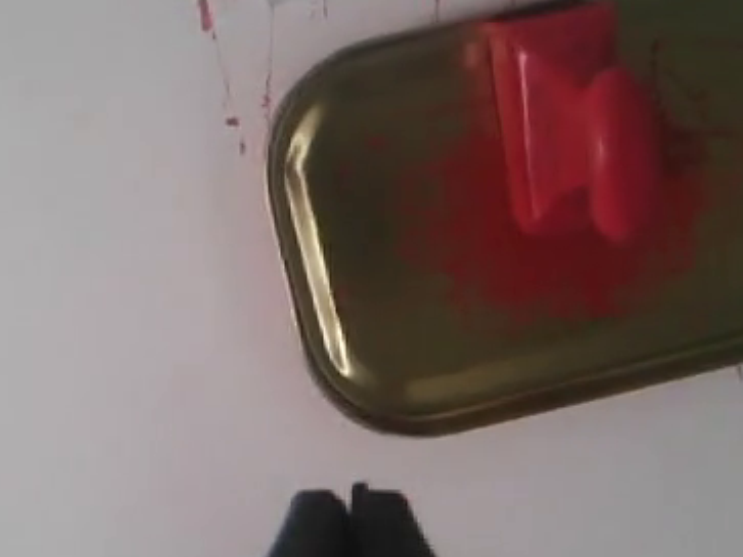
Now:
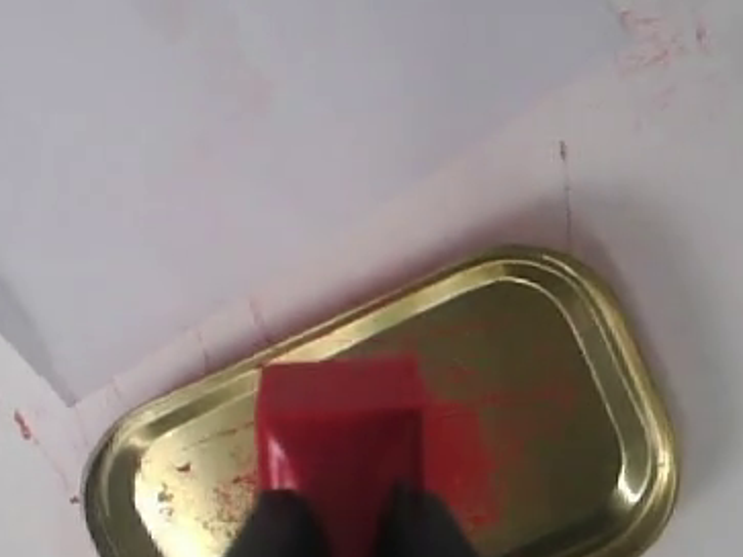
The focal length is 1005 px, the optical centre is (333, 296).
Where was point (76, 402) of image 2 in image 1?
[277, 3]
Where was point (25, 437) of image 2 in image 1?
[204, 27]
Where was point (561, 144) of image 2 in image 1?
out of view
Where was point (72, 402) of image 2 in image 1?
[273, 1]
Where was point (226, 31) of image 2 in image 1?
out of view
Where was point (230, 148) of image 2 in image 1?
out of view
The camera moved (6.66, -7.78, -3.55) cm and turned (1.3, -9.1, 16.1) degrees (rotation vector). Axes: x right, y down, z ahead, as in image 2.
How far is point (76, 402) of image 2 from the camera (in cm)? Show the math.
Match in image 1: (277, 3)
Lens distortion: small
With the camera's turn undone = (277, 3) rotated by (-1.3, 9.1, -16.1) degrees = (359, 33)
Shift in y = 33 - 402 = -369 px
Pixels from centre = 33 - 296 = -263 px
Depth = (focal length * move down - pixels from centre * move ahead) / shift = (1005 * (-7.78) - (-263) * (-3.55)) / (-369) = (-7818.9 - 933.65) / (-369) = -8752.55 / (-369) = 23.7 cm
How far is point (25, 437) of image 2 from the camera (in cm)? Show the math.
Match in image 1: (204, 27)
Lens distortion: small
With the camera's turn undone = (204, 27) rotated by (-1.3, 9.1, -16.1) degrees = (298, 78)
Shift in y = 78 - 437 = -359 px
Pixels from centre = 78 - 296 = -218 px
Depth = (focal length * move down - pixels from centre * move ahead) / shift = (1005 * (-7.78) - (-218) * (-3.55)) / (-359) = (-7818.9 - 773.9) / (-359) = -8592.8 / (-359) = 23.9 cm
